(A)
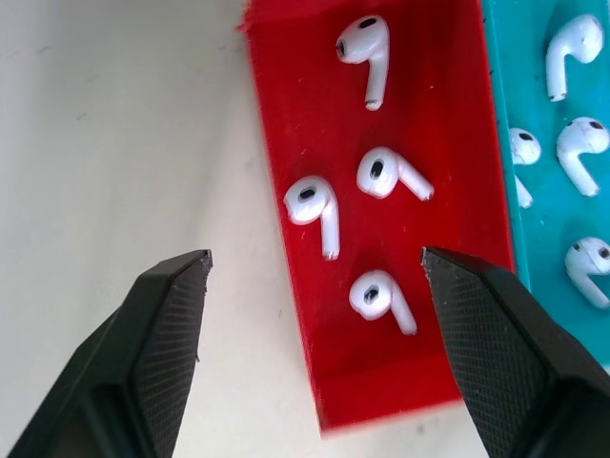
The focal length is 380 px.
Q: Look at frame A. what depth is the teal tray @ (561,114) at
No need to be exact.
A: around 173 mm
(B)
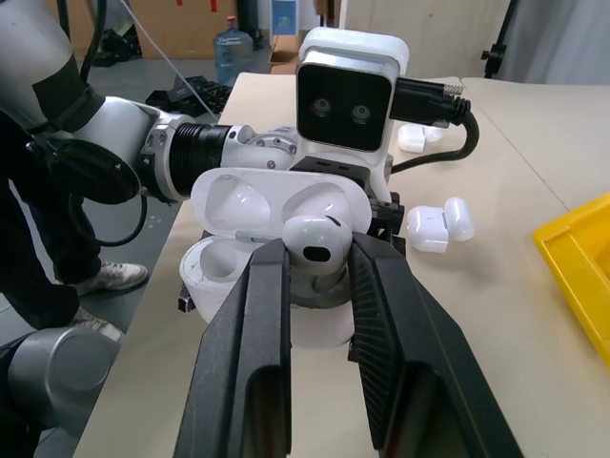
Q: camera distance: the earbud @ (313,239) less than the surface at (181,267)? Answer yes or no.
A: yes
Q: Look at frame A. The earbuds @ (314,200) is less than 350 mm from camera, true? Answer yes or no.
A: yes
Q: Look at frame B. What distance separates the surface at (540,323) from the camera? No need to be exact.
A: around 283 mm
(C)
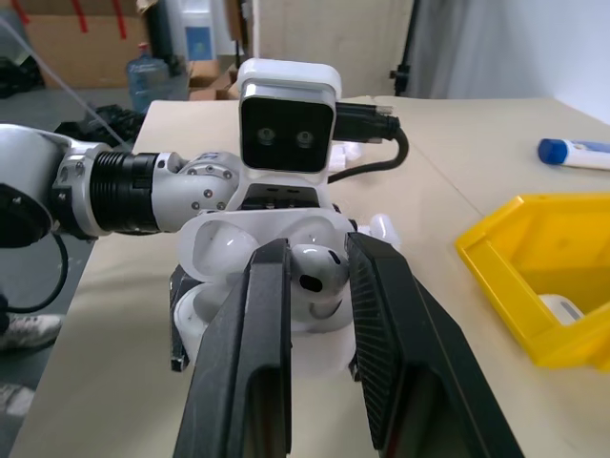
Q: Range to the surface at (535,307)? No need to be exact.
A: around 261 mm
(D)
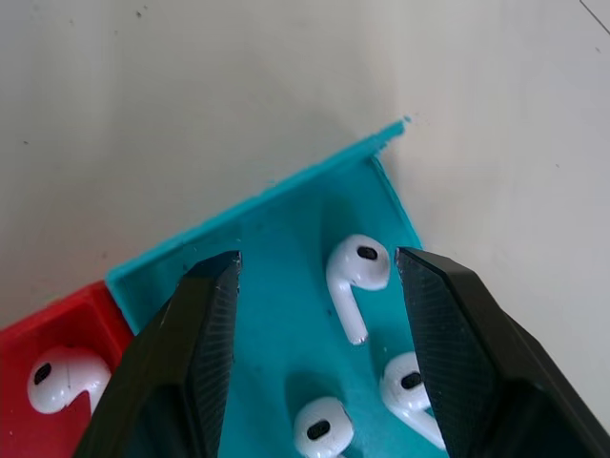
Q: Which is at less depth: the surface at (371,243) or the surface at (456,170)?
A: the surface at (371,243)
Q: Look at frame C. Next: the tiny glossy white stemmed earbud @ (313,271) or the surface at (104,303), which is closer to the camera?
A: the tiny glossy white stemmed earbud @ (313,271)
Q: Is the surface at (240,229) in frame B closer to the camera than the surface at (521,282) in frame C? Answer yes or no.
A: yes
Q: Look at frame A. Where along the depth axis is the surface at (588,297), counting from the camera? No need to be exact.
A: around 174 mm
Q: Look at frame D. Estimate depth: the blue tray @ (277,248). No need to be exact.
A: around 123 mm
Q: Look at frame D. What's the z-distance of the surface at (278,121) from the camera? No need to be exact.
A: around 133 mm
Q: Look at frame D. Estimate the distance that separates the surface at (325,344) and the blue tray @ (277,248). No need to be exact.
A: around 36 mm
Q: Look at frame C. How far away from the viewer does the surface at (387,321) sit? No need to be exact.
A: around 65 mm
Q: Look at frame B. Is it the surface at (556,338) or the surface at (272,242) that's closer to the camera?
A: the surface at (272,242)
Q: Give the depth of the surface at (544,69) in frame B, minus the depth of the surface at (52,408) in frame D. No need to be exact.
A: 1021 mm
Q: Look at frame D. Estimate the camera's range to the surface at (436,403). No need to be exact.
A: around 81 mm
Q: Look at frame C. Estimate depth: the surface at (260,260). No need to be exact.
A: around 81 mm
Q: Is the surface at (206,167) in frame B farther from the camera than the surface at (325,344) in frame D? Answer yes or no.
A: yes
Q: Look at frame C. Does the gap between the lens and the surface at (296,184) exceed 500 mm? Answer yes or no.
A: no
